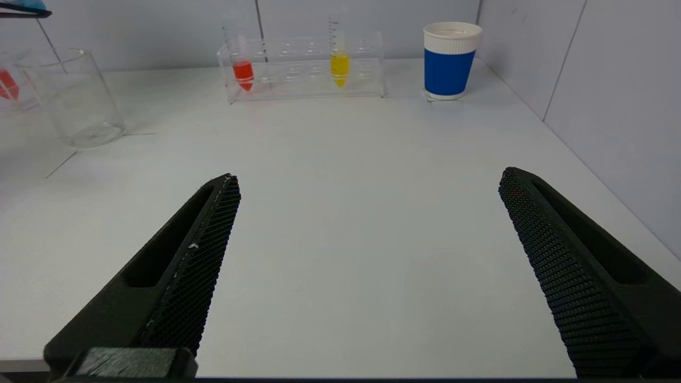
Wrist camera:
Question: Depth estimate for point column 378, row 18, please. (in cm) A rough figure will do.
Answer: Roughly 63 cm

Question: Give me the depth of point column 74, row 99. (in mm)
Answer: Roughly 403 mm

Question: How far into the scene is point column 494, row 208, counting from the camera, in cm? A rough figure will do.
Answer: Roughly 32 cm

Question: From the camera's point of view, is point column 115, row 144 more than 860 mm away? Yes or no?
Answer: No

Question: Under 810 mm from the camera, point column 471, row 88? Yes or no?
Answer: Yes

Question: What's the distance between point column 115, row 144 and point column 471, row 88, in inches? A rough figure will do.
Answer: Roughly 20 in

